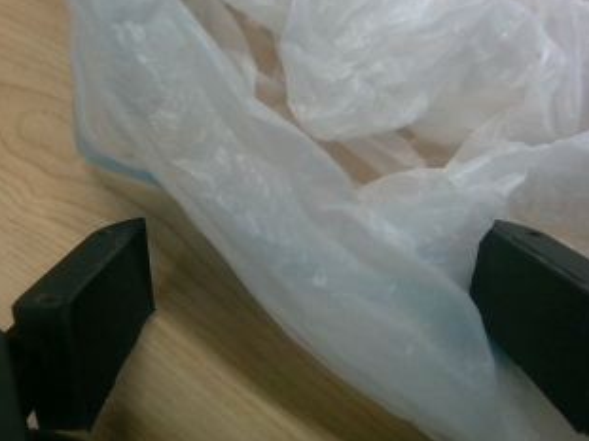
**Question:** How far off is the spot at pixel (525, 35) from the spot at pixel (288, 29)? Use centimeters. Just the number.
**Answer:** 7.2

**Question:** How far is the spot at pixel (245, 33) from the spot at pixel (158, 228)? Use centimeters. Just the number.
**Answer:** 7.2

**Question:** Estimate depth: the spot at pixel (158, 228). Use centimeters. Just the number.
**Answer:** 10.5

